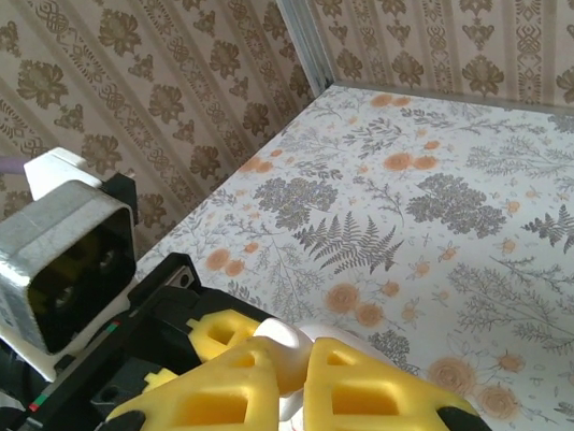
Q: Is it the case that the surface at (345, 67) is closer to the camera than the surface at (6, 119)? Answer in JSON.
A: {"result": false}
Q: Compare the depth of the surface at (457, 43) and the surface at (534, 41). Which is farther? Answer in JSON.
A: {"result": "surface at (457, 43)"}
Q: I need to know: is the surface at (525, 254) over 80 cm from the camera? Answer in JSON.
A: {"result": false}
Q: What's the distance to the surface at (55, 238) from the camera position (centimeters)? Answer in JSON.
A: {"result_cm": 12.1}
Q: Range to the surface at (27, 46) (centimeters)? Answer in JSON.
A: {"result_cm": 57.7}
